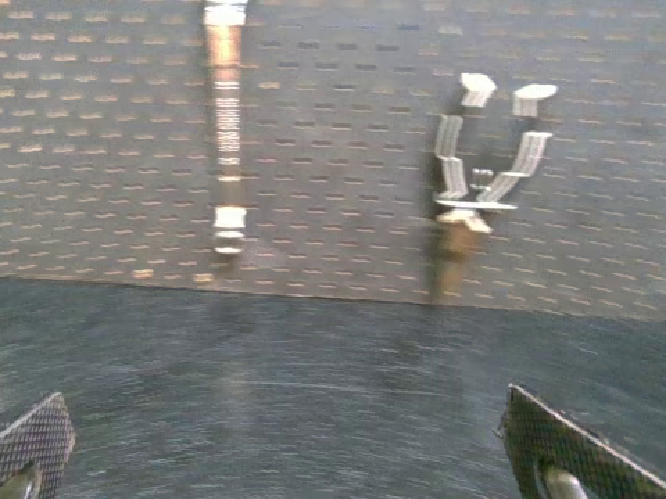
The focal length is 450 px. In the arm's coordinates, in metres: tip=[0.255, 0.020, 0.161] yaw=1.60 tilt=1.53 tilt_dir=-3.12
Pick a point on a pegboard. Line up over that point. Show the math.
Pegboard: at (40, 96)
Going straight down, the gripper lands: below the image
Offset right in the image ≈ -0.186 m
Offset up in the image ≈ 0.259 m
Image right, in the arm's axes = (cos(yaw), sin(yaw)) = (cos(1.60), sin(1.60)) = (-0.029, 1.000)
Image up, in the arm's axes = (-sin(yaw), cos(yaw)) = (-1.000, -0.029)
Move = offset right × image right + offset up × image up = -0.186 × (-0.029, 1.000) + 0.259 × (-1.000, -0.029) = (-0.254, -0.194) m
Goal = tip + move = (0.255, 0.020) + (-0.254, -0.194) = (0.001, -0.174) m
Distance to move = √((-0.254)² + (-0.194)²) = 0.320 m
Lined up to begin with (within 0.02 m)? 0.320 ≥ 0.02, so no
